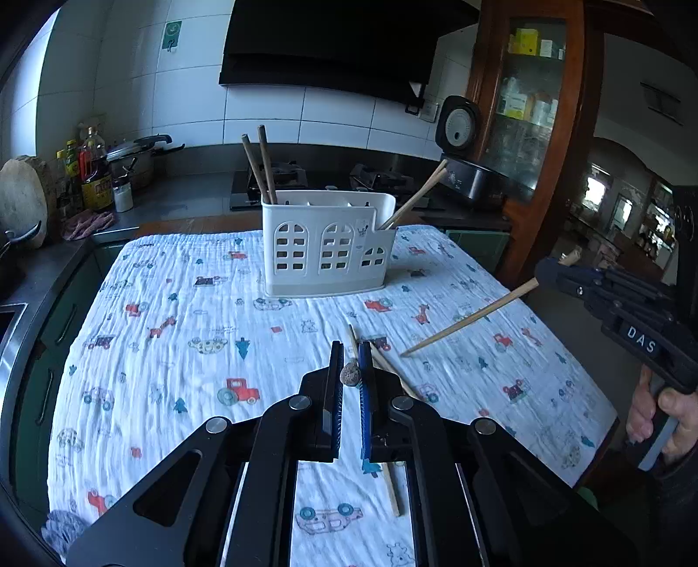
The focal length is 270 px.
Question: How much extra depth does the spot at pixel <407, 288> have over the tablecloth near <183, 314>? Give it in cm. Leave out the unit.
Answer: 13.2

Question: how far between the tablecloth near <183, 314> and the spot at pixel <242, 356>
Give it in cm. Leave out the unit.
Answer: 12.0

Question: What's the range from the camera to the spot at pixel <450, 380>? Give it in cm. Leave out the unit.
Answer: 30.0

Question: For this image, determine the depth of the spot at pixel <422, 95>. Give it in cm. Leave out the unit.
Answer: 100.6

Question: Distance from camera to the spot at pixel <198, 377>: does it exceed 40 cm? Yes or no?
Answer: No.

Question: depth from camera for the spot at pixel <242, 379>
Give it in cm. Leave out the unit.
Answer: 26.1

